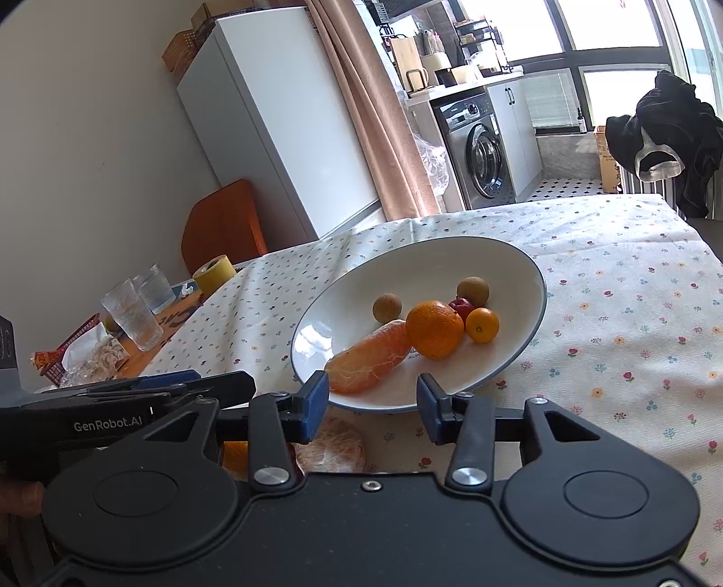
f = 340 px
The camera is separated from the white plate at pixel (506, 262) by 268 millimetres.
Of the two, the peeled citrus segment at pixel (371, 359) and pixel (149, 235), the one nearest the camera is the peeled citrus segment at pixel (371, 359).
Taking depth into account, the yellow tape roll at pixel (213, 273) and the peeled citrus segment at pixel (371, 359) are 462 millimetres apart.
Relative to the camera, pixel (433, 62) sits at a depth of 1688 millimetres.
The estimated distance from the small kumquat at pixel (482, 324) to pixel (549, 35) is 2771 millimetres.
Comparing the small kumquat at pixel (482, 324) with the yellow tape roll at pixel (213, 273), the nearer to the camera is the small kumquat.
